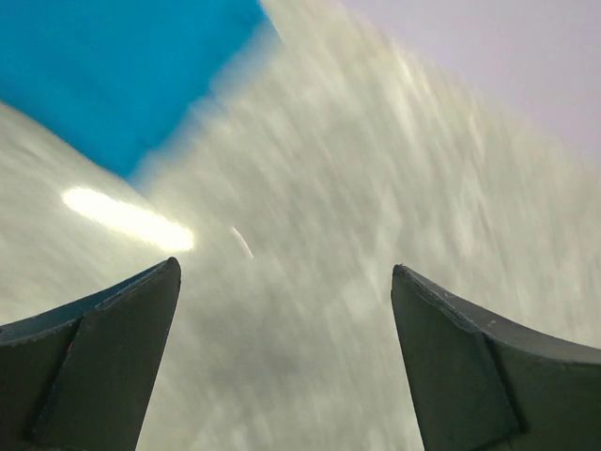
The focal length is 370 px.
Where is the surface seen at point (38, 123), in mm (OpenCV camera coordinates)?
(-213, -85, 297)

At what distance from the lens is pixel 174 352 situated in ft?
1.035

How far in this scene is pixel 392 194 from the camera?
0.396 meters

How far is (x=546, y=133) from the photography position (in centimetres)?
47.6

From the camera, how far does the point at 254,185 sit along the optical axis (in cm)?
34.9

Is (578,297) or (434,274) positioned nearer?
(434,274)

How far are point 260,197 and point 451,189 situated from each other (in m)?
0.224

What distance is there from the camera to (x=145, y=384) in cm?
11.8

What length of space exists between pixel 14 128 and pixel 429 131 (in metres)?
0.399

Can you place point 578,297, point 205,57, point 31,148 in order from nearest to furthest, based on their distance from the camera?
1. point 31,148
2. point 205,57
3. point 578,297

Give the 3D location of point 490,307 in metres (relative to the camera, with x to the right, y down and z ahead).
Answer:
(0.223, 0.093, 0.426)

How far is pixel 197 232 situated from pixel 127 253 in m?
0.061

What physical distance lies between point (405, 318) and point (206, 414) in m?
0.258

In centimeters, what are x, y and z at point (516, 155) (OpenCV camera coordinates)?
(27.3, -9.1, 45.7)

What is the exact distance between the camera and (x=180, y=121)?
33.2 centimetres

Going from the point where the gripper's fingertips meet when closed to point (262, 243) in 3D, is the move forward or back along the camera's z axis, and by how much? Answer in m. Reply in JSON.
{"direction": "forward", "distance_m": 0.198}

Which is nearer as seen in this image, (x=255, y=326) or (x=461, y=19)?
(x=255, y=326)

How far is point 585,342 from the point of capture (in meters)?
0.468

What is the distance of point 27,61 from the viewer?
0.298 metres

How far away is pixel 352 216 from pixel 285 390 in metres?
0.181

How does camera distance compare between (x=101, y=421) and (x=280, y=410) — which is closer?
(x=101, y=421)

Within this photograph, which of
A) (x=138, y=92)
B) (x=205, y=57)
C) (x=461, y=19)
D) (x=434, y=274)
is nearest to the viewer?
(x=138, y=92)

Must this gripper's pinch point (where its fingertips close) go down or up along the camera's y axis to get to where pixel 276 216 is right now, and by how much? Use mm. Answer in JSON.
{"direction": "up", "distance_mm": 29}

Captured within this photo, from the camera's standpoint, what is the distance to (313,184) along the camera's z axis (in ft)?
1.207

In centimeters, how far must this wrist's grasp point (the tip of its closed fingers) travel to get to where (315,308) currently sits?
21.9

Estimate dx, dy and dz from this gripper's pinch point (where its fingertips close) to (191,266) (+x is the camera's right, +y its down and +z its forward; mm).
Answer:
(-90, 16, 176)

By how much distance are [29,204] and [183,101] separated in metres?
0.153
